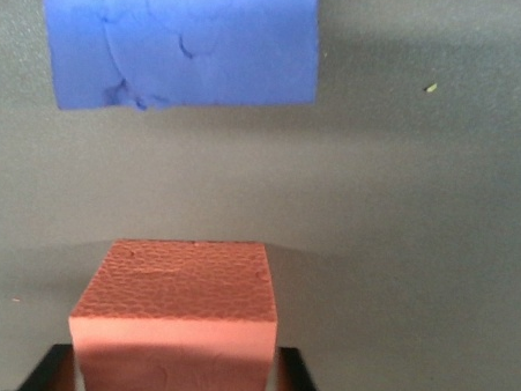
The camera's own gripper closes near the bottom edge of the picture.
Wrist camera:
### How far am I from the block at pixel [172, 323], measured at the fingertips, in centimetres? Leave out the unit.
5.2

